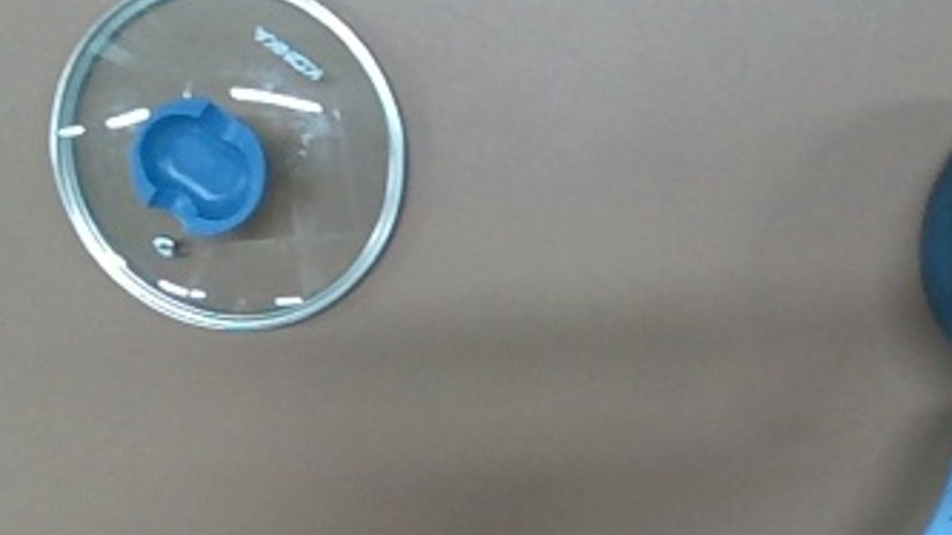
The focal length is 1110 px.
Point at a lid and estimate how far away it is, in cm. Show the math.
Location: (230, 153)
Opposite edges: (100, 22), (357, 279)
Apparent span = √((357 - 100)² + (279 - 22)²) = 363 px
True span ≈ 17.2 cm
Distance from the camera = focal length × true span / apparent span = 1110 × 17.2 / 363 = 52.6 cm
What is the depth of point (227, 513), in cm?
58.2
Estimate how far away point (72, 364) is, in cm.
56.7
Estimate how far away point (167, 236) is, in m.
0.55
